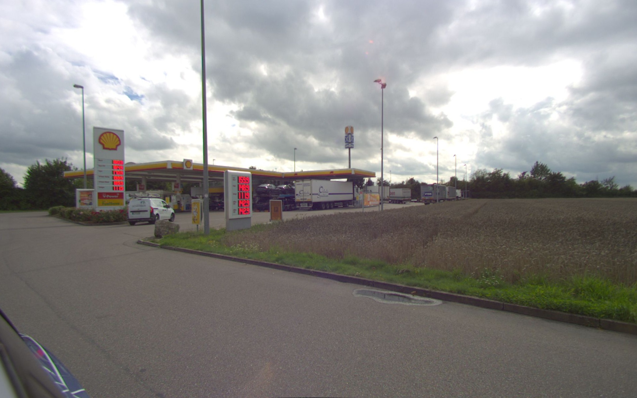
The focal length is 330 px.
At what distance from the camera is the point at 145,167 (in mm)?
37942

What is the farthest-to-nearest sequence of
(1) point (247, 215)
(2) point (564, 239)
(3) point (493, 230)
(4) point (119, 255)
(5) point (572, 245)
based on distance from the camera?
(1) point (247, 215), (4) point (119, 255), (3) point (493, 230), (2) point (564, 239), (5) point (572, 245)

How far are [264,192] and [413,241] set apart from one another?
34.6 metres

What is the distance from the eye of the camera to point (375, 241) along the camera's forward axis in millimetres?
8963

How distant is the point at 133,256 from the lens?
357 inches

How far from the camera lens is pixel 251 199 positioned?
1491 centimetres

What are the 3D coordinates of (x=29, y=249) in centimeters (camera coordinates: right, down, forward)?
(-917, 161, 1069)

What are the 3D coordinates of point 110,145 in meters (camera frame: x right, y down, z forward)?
(-15.78, -3.96, 25.79)

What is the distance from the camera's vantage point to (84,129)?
3162 centimetres

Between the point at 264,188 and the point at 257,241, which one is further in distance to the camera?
the point at 264,188

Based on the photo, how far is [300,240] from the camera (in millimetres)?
9299

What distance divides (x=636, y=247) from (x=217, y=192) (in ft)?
199

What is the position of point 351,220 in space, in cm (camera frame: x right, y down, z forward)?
(160, 94, 1409)

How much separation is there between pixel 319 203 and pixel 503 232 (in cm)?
3620

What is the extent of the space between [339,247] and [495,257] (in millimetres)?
3855

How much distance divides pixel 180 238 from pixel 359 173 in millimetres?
40809

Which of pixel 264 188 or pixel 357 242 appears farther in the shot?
pixel 264 188

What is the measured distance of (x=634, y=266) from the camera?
504 centimetres

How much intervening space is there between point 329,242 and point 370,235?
2238mm

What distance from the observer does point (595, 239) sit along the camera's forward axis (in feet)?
22.9

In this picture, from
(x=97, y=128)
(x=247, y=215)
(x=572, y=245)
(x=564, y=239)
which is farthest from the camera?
(x=97, y=128)

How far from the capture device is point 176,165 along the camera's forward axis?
36.8 meters

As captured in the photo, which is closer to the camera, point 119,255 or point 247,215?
point 119,255
